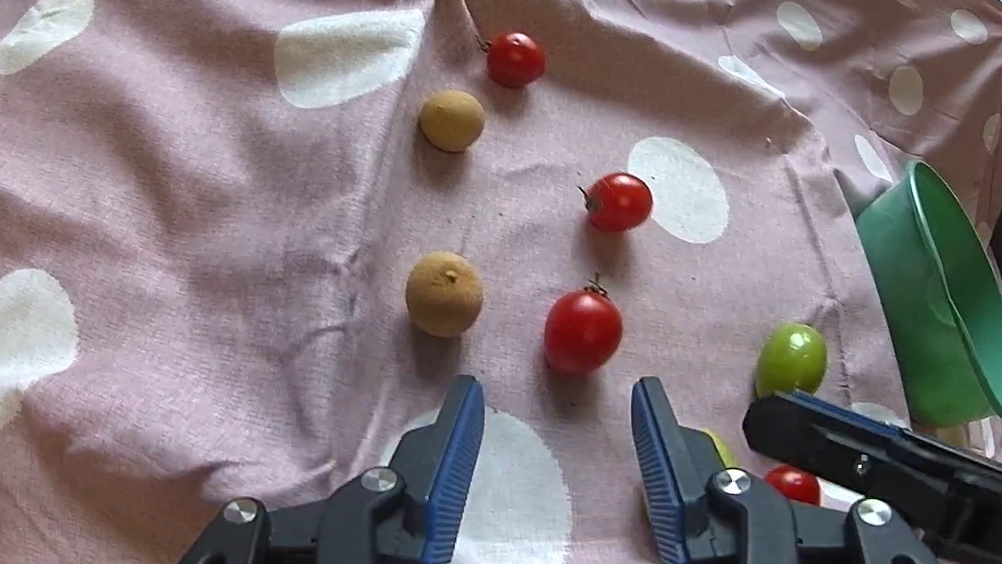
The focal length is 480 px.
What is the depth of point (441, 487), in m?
0.079
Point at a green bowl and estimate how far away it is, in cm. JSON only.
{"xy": [943, 296], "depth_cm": 20.5}
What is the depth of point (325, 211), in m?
0.130
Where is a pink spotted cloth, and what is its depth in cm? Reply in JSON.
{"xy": [193, 194], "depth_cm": 13.0}
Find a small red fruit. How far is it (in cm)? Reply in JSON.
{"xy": [514, 57], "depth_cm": 21.7}
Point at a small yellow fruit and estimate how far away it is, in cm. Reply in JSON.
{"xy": [444, 296], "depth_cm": 14.3}
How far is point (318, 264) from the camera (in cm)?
12.1
